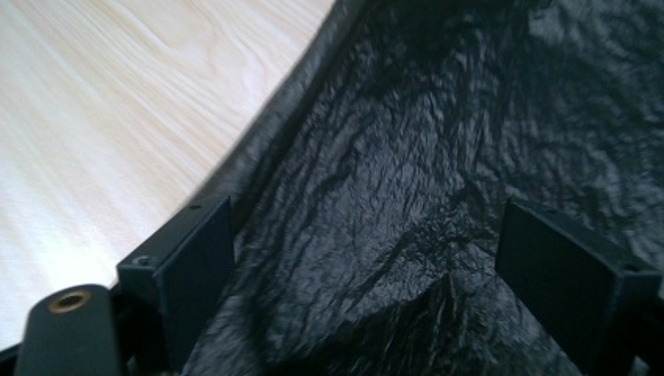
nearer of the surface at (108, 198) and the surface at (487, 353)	the surface at (487, 353)
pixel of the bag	(392, 157)
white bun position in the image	white bun not visible
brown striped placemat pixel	not visible
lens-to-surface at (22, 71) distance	16.5cm
